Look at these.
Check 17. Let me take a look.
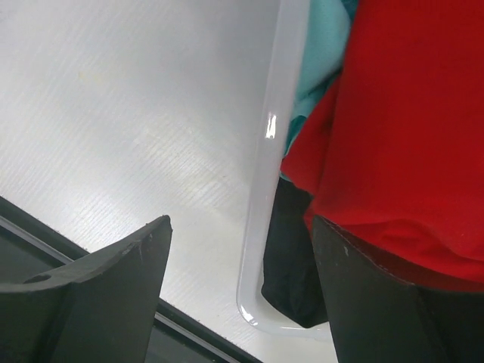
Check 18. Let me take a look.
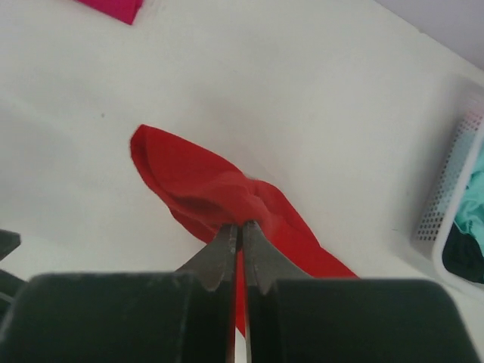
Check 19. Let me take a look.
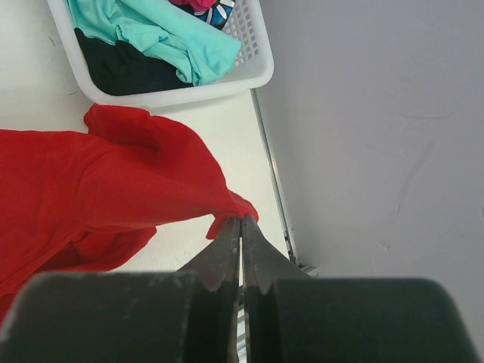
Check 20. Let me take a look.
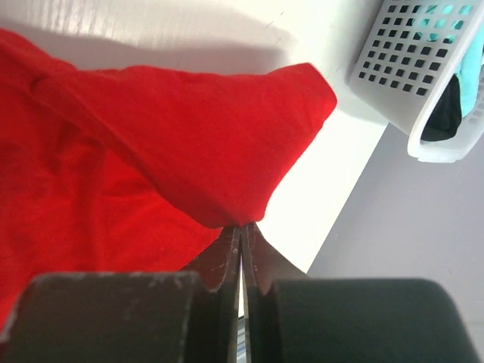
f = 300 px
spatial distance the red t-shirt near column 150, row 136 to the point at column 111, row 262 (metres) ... 0.135
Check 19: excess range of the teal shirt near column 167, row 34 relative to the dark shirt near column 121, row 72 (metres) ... 0.062
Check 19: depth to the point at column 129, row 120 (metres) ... 0.244
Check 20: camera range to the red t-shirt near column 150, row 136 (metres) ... 0.153
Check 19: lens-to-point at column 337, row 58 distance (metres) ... 0.433
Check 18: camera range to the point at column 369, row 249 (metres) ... 0.501
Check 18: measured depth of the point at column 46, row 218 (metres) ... 0.438
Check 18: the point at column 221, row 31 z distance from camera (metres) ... 0.494
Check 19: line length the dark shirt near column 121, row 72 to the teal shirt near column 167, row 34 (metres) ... 0.102
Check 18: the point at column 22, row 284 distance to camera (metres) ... 0.430
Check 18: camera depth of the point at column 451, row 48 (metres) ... 0.546
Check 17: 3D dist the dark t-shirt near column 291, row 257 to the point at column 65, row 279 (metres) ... 0.137
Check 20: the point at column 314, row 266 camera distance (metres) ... 0.599
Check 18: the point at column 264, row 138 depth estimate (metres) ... 0.490
